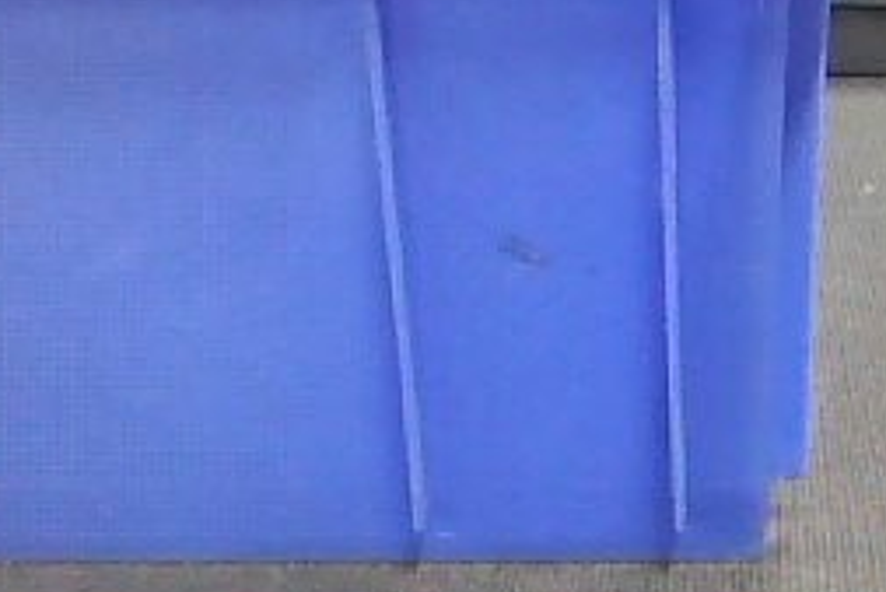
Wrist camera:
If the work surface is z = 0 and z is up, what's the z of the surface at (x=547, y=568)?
0 millimetres
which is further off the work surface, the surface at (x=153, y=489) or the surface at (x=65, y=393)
the surface at (x=65, y=393)
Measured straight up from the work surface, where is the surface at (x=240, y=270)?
81 millimetres
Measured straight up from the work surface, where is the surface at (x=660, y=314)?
70 millimetres
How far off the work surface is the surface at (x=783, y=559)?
0 millimetres
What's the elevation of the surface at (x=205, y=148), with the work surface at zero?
111 millimetres
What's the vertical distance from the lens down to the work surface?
212 millimetres
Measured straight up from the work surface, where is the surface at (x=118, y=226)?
91 millimetres
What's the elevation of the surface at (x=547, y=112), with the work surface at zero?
120 millimetres
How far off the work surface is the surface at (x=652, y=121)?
118 millimetres
